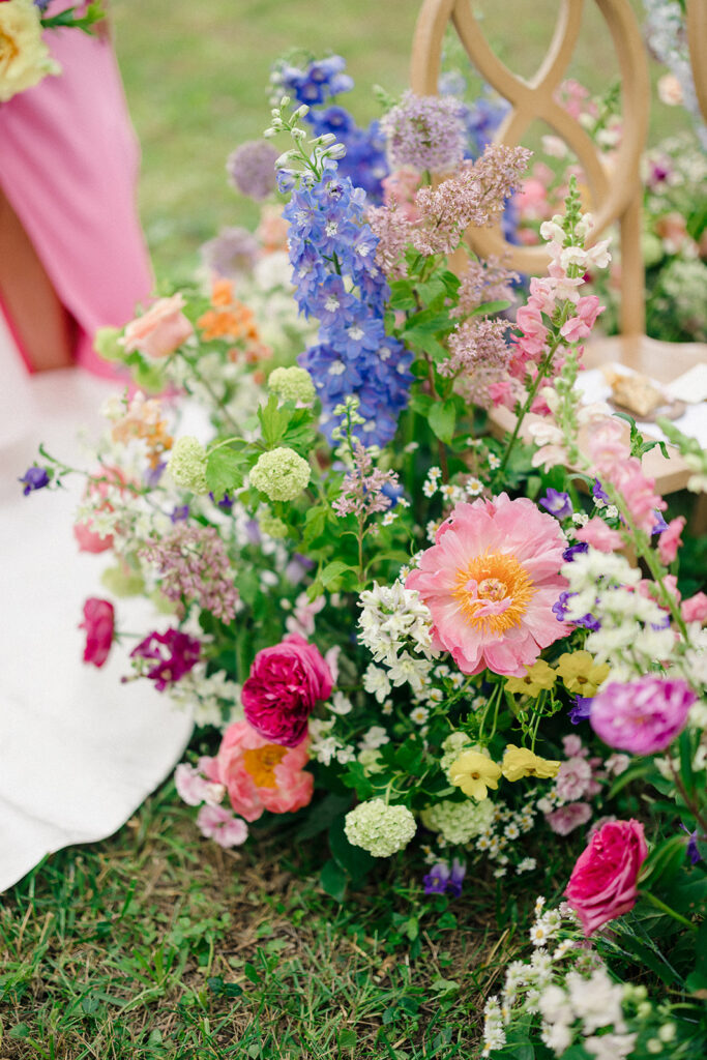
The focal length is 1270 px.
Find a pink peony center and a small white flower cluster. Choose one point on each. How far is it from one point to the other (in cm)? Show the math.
Pink peony center: pixel (494, 591), depth: about 87.8 cm
Small white flower cluster: pixel (394, 638), depth: about 87.6 cm
Difference across the image: about 7.6 cm
Depth difference = 87.8 - 87.6 = 0.2 cm
Total distance = sqrt(difference across the image^2 + depth difference^2) = sqrt(7.6^2 + 0.2^2) = 7.6 cm
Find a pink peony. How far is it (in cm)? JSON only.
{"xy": [494, 584], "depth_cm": 87.9}
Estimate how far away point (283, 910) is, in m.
1.06
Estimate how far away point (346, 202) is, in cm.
91.8
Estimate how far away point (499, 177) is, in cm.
92.4
